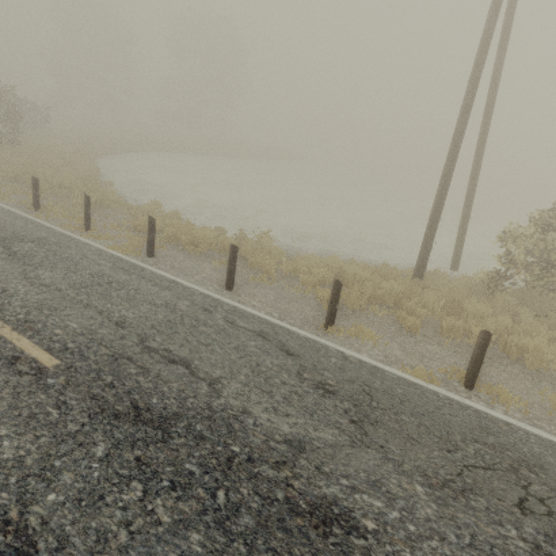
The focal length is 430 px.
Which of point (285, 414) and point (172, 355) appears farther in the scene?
point (172, 355)

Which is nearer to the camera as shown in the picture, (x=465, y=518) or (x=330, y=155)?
(x=465, y=518)

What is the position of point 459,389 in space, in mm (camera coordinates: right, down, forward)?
(2915, 1798, 6961)

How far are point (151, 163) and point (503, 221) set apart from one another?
2525cm

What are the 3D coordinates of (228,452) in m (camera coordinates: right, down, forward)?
(-0.52, 1.83, 4.56)

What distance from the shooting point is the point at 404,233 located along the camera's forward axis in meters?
20.5

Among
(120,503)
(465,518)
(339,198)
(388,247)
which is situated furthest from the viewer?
(339,198)

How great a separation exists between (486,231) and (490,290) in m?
15.8

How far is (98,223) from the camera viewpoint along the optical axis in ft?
43.0

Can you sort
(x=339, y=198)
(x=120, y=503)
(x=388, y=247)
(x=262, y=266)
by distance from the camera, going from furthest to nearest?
(x=339, y=198) → (x=388, y=247) → (x=262, y=266) → (x=120, y=503)

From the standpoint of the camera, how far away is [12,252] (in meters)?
9.09

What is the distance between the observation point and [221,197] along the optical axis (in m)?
22.3

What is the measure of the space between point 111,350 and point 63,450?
1.96 meters

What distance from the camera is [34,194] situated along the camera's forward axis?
1312cm

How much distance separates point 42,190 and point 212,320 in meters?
11.0

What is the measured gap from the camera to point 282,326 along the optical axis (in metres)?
7.89

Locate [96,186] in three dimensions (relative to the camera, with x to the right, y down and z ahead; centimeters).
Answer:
(-660, -334, 1587)

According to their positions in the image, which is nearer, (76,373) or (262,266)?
(76,373)

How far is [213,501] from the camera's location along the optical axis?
397 centimetres

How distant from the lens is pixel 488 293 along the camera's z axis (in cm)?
1184
